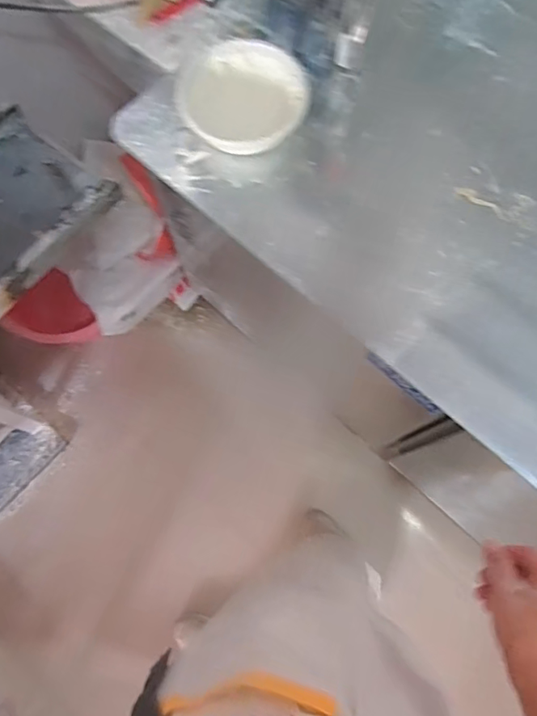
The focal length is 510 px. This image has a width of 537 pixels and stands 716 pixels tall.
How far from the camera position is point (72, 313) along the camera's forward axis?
63.50 inches

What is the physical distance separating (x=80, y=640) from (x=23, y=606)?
18.9 centimetres

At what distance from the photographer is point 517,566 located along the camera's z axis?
20.62 inches

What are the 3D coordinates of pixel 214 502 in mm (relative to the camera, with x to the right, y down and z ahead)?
(-165, 444, 1561)

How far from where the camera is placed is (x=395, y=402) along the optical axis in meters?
1.50

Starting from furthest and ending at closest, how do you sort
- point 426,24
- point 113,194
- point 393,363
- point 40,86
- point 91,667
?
point 91,667 → point 40,86 → point 113,194 → point 426,24 → point 393,363

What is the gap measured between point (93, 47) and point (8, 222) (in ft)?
1.39

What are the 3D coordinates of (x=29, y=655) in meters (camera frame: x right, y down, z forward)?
(-0.670, 0.835, 1.422)

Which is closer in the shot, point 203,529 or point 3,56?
point 3,56

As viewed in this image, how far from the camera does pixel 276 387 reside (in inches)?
61.48

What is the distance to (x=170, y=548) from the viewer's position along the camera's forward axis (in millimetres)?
1541

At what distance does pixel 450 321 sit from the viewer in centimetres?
73.7

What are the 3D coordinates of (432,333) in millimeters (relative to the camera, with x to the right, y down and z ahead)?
(237, -36, 734)

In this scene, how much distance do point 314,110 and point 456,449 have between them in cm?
94.2

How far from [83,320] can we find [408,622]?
132.6cm

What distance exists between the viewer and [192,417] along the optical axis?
1.60 meters

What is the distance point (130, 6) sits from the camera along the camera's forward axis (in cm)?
91.7

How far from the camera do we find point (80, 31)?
1.06 meters

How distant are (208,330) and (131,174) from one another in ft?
1.81

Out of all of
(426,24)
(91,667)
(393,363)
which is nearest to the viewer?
(393,363)

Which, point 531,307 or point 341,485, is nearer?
point 531,307

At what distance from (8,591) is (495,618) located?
142.4 cm

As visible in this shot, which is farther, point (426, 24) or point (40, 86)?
point (40, 86)
